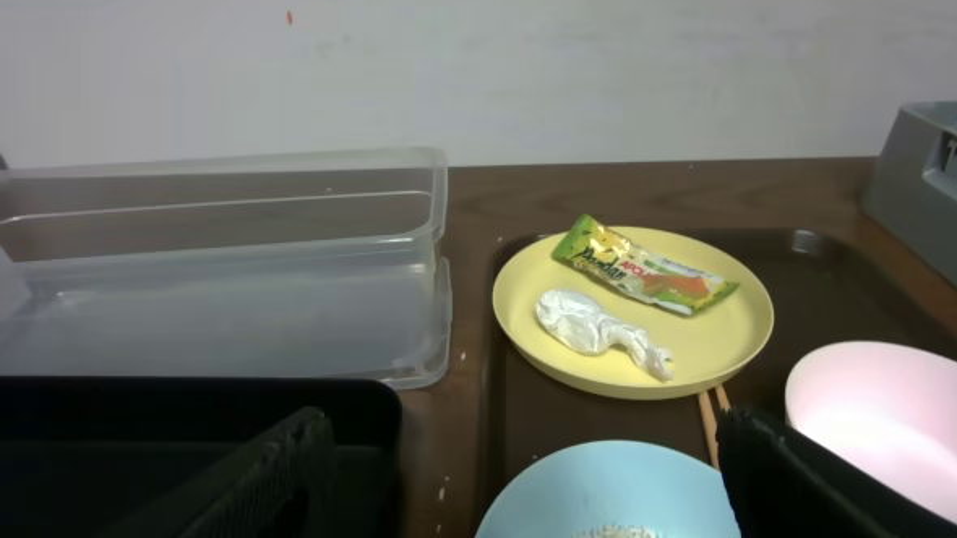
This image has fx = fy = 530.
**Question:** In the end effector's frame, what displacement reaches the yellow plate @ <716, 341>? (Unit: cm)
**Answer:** Right 12.6 cm, down 13.4 cm, forward 21.2 cm

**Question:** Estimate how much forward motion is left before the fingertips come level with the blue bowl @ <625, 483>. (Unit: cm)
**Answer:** 10.6 cm

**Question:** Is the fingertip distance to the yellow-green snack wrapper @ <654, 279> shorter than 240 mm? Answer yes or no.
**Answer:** No

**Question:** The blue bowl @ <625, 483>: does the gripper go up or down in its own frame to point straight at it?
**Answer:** Down

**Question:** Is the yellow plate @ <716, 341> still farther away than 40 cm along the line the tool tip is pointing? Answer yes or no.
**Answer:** No

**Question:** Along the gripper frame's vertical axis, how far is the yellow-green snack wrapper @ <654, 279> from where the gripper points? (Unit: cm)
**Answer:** Down 12.0 cm

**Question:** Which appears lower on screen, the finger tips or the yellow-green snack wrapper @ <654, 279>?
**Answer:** The finger tips

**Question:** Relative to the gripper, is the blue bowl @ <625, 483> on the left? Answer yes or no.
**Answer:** No

